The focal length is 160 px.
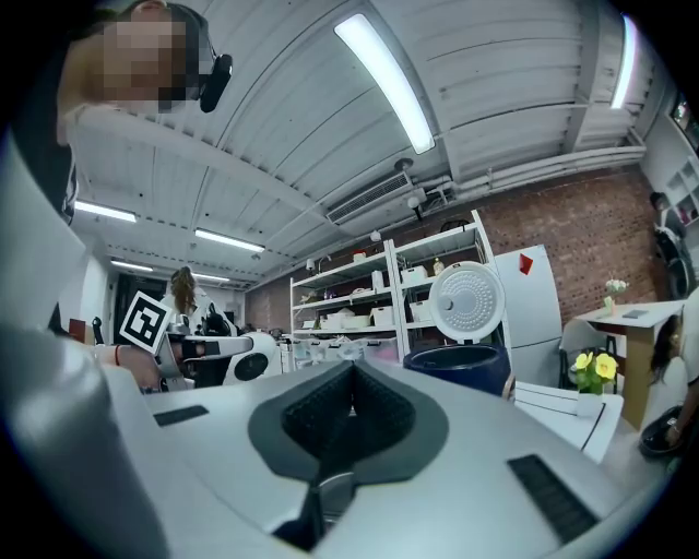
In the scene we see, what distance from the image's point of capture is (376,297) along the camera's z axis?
7.211ft

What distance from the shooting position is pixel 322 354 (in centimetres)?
208.0

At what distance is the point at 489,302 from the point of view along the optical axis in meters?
0.425

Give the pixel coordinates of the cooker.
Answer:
(458, 366)

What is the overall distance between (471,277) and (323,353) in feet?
6.611

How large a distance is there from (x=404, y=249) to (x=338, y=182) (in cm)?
124.6

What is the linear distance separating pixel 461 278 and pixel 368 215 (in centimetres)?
199.4

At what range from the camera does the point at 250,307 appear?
5.506 meters

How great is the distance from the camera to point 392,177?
171.9 centimetres

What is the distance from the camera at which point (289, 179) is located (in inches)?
71.81

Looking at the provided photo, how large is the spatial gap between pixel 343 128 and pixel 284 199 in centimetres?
110.2

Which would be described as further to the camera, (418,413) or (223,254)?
(223,254)

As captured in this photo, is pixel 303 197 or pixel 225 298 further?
pixel 225 298

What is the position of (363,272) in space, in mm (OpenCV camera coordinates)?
(146, -116, 2471)

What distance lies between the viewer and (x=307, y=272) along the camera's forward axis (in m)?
3.712

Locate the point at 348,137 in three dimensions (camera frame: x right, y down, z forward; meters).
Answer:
(-0.046, -1.460, 1.370)

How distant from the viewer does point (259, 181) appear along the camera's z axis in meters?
1.596

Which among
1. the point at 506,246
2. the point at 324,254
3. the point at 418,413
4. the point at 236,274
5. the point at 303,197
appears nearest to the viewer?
the point at 418,413
